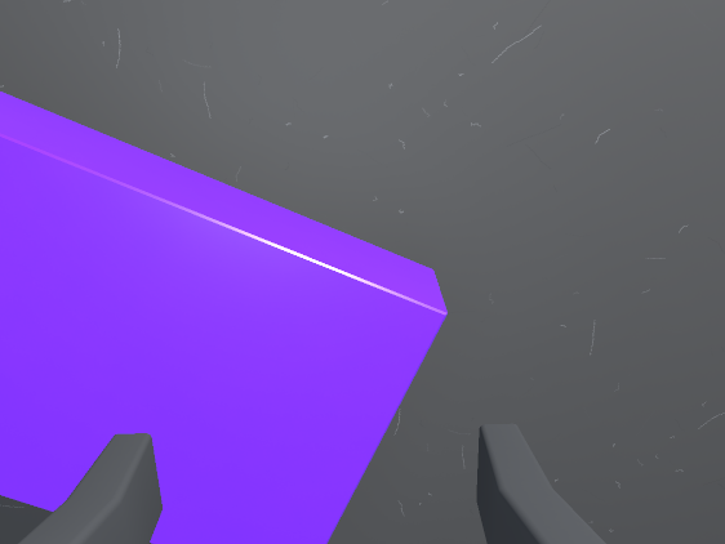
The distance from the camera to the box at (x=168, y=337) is 252 millimetres.
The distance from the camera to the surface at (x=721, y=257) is 295 millimetres.
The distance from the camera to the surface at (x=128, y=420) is 263 millimetres.
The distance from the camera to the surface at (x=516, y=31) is 262 millimetres.
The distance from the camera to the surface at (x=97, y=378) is 257 millimetres.
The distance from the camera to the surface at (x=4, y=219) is 235 millimetres.
